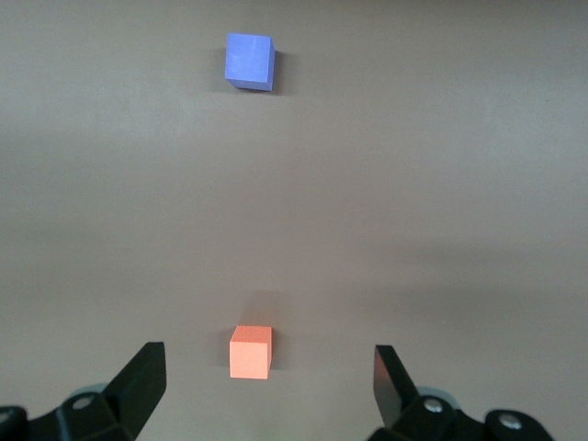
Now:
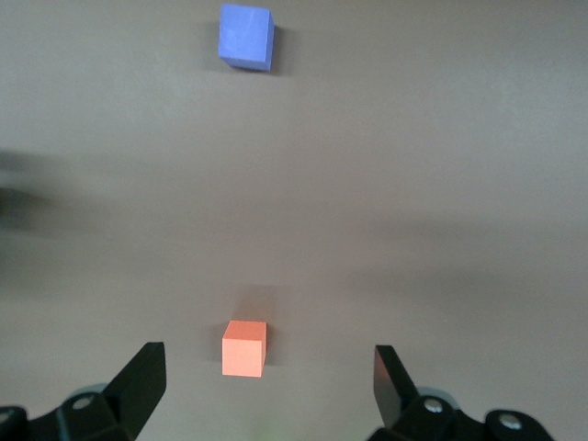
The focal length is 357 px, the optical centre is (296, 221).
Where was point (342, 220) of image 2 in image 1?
[341, 227]
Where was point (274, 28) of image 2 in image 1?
[275, 52]
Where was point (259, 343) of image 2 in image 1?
[265, 345]
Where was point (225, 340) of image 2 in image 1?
[232, 343]
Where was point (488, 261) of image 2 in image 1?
[481, 263]
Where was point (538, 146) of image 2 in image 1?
[522, 154]
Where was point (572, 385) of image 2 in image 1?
[571, 385]
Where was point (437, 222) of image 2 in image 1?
[431, 227]
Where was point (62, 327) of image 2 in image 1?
[77, 335]
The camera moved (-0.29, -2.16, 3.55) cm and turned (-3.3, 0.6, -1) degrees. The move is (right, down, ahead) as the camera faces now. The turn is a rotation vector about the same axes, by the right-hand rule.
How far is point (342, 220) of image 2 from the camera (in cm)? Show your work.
In image 1: (341, 227)
Lens distortion: small
Corrected for the turn = (341, 227) rotated by (3.3, -0.6, 1) degrees = (337, 207)
Shift in y = 207 - 220 = -13 px
Pixels from centre = 207 - 221 = -14 px
Depth = (focal length * move down - pixels from centre * move ahead) / shift = (357 * (-2.16) - (-14) * 3.55) / (-13) = (-771.12 - (-49.7)) / (-13) = -721.42 / (-13) = 55.5 cm
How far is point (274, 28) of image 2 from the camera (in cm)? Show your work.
In image 1: (275, 52)
Lens distortion: small
Corrected for the turn = (275, 52) rotated by (3.3, -0.6, 1) degrees = (274, 26)
Shift in y = 26 - 28 = -2 px, too small to triangulate
Depth by eye: about 48.4 cm
